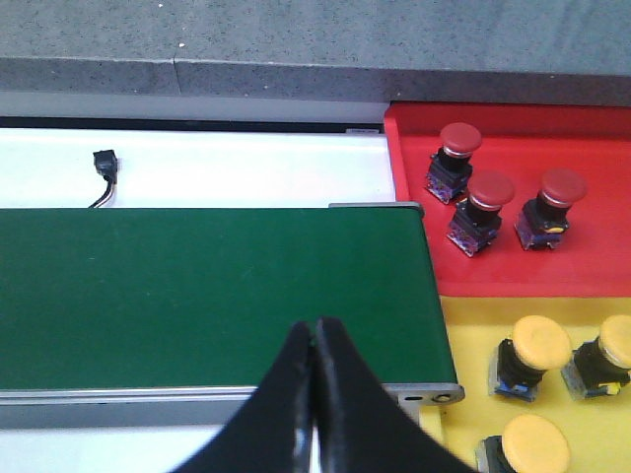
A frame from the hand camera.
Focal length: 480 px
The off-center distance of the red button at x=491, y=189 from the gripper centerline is 0.142 metres to the right.
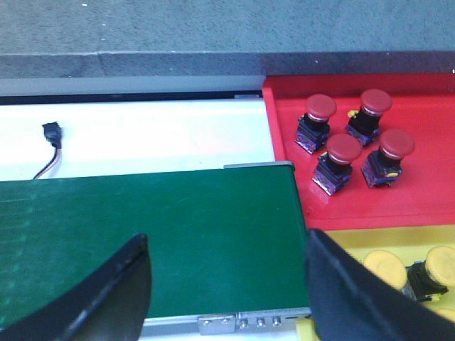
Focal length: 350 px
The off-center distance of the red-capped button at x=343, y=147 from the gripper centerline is 0.126 metres to the right.
